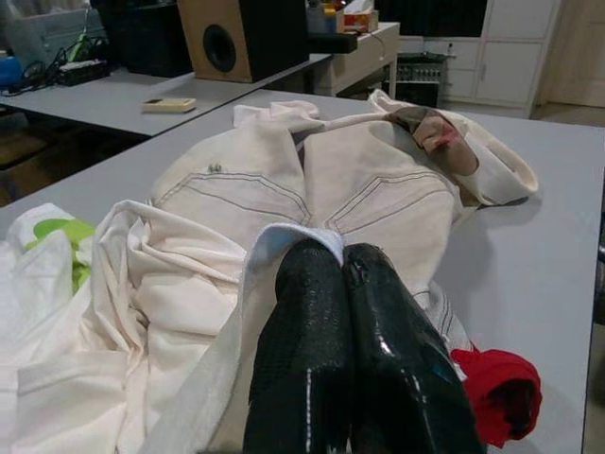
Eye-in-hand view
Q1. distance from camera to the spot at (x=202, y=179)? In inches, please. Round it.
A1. 14 in

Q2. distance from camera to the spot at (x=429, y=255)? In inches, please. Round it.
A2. 11 in

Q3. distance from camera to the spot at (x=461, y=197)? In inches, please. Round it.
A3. 17 in

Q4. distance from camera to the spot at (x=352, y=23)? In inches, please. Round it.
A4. 55 in

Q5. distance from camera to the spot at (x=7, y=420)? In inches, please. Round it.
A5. 8 in

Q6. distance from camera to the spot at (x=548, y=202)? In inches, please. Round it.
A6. 18 in

